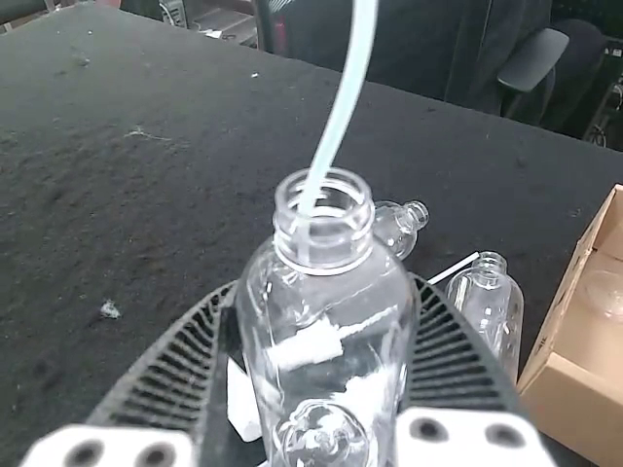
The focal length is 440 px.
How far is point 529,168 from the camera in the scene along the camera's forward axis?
378 mm

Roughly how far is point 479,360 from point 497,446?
0.074ft

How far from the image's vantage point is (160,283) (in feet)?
0.936

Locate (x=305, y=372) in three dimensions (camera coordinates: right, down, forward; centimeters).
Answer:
(0.0, 3.5, 11.0)

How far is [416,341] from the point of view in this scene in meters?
0.104

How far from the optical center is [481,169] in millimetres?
375

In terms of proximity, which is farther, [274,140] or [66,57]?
[66,57]

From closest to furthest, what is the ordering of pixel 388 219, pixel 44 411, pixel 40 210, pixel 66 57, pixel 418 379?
pixel 418 379, pixel 44 411, pixel 388 219, pixel 40 210, pixel 66 57

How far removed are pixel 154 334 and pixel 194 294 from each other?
34mm

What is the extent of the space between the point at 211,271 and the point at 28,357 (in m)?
0.112

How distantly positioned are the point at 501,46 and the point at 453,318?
754 millimetres

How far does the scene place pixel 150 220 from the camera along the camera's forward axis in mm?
327

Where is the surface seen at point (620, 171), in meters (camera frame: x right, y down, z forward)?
(0.268, -0.049, 0.377)

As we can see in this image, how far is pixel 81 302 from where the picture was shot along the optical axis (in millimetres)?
276

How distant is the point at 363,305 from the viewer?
107mm

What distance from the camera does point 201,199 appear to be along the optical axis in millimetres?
343

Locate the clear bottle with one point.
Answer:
(326, 332)

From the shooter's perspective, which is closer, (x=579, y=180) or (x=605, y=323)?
(x=605, y=323)
